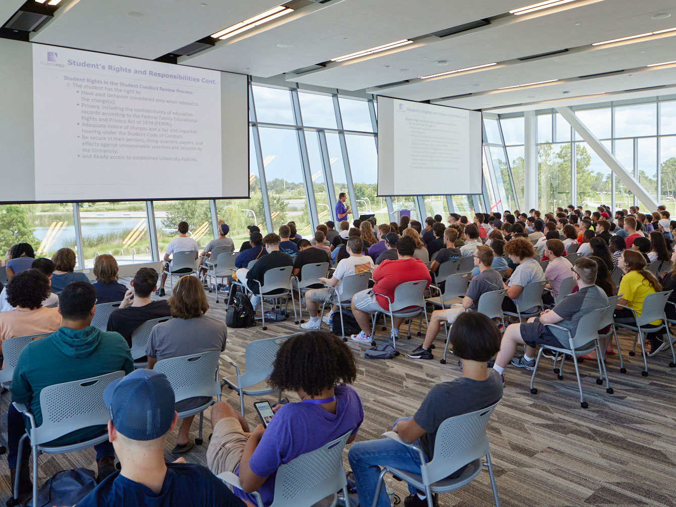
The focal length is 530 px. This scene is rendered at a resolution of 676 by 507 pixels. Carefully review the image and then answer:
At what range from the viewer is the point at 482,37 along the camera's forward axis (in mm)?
8960

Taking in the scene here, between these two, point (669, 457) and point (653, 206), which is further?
point (653, 206)

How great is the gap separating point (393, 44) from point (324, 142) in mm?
4606

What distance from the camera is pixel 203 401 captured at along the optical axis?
3.48 m

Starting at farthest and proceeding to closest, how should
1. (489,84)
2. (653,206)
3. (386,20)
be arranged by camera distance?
(653,206)
(489,84)
(386,20)

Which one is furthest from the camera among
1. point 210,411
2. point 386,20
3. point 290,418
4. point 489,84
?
point 489,84

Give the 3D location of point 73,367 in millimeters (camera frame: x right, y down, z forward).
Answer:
(-1440, 621, 2911)

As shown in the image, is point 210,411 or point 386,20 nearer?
point 210,411

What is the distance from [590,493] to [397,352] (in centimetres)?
297

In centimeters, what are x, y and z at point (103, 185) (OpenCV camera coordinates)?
(-413, -119, 940)

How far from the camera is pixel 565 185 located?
1879cm

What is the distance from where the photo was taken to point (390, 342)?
20.7 feet

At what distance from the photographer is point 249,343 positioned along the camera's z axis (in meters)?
3.49

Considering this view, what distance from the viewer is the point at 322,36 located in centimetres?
863

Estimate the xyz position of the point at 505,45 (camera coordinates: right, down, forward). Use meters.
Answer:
(3.00, -3.73, 9.45)

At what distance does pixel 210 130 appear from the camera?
10.6m

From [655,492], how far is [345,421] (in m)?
2.20

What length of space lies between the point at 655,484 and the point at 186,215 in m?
10.5

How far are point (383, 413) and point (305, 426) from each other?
231 cm

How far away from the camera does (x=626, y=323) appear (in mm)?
5338

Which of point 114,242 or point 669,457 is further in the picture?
point 114,242

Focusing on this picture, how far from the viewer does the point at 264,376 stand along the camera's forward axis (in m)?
3.78

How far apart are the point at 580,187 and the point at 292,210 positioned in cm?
1099
